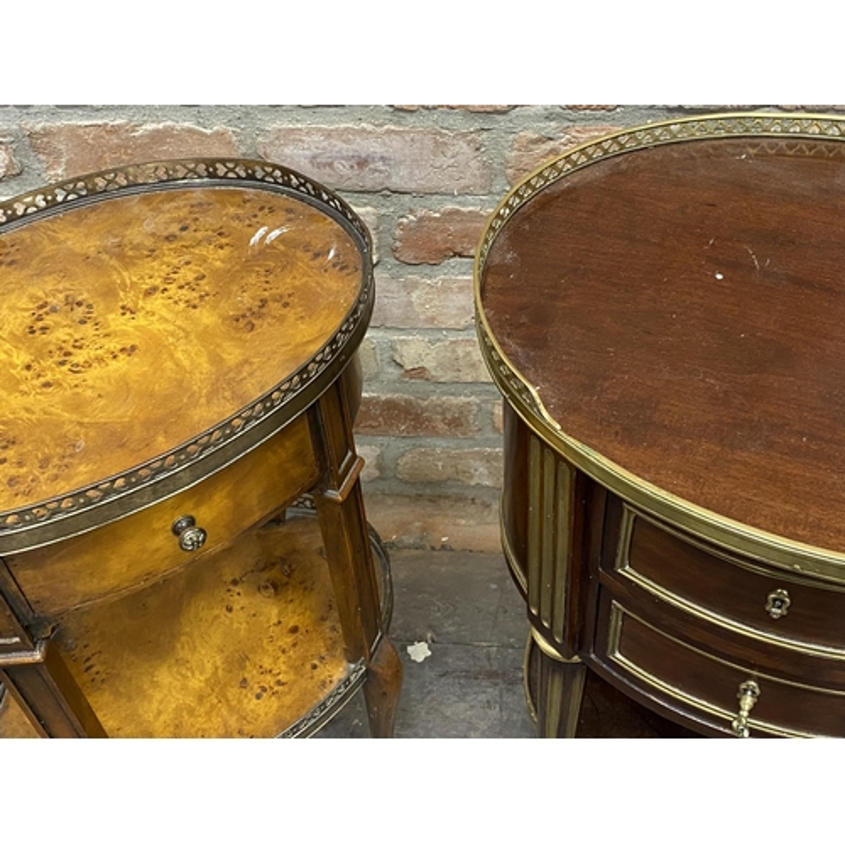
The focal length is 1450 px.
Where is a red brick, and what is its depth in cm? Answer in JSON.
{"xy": [382, 158], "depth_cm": 133.4}
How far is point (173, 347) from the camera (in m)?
1.044
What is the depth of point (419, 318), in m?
1.447
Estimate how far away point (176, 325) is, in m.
1.062
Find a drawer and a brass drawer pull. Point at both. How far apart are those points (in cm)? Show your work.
Drawer: pixel (152, 526), depth ≈ 97.7 cm
Brass drawer pull: pixel (746, 707), depth ≈ 97.9 cm
Gap across the image ≈ 41.7 cm
Depth gap = 97.9 - 97.7 = 0.2 cm
Distance = √(gap across the image² + depth gap²) = √(41.7² + 0.2²) = 41.7 cm
